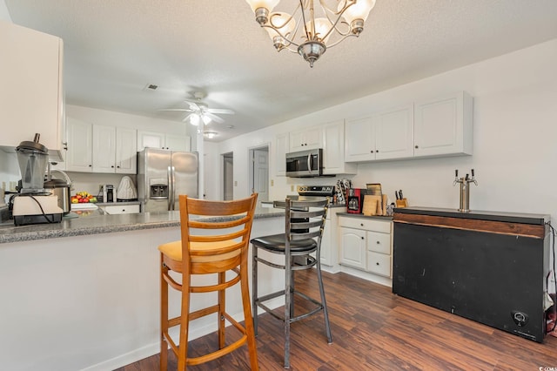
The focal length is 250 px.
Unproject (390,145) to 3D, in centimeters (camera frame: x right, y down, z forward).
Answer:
(135, -48, 306)

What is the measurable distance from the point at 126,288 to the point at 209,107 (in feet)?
9.82

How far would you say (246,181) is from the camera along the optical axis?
589 cm

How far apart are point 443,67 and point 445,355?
105 inches

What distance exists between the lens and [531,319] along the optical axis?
6.05ft

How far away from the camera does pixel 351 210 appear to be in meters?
3.44

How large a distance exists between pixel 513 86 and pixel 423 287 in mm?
2089

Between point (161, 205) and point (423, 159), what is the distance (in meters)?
3.85

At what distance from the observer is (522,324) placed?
1.88m

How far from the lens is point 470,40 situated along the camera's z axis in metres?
2.20

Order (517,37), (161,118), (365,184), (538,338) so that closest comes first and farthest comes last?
1. (538,338)
2. (517,37)
3. (365,184)
4. (161,118)

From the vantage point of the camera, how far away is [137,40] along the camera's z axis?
2189 mm

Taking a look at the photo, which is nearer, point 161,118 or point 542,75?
point 542,75

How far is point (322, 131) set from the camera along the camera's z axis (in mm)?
3883

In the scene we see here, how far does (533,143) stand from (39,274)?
12.4 feet

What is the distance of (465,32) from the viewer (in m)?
2.08

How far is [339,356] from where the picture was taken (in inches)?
65.4

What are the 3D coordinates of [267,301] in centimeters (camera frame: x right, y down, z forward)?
(-10, 104, 227)

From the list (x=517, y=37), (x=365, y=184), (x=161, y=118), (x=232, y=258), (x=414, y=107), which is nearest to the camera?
(x=232, y=258)

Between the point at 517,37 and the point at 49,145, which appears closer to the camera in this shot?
the point at 49,145

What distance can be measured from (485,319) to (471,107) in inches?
78.3

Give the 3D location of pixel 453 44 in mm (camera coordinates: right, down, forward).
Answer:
(1561, -1251, 2264)
